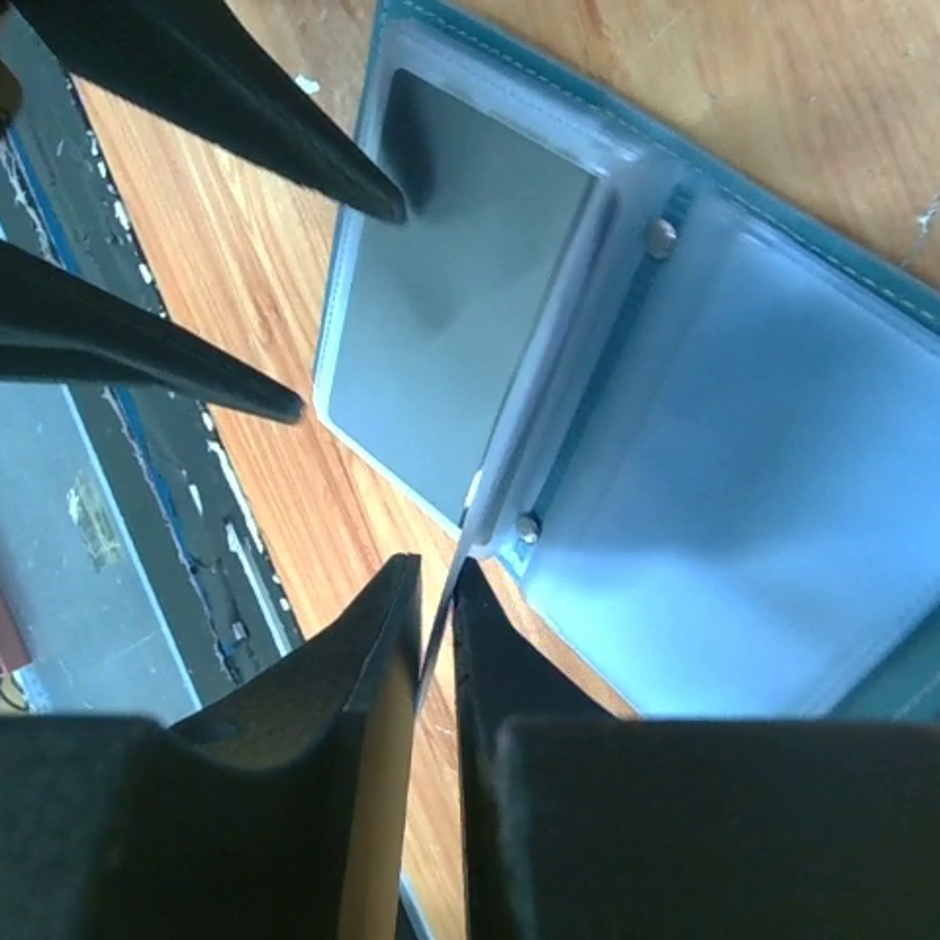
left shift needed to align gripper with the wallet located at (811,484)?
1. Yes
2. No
2. No
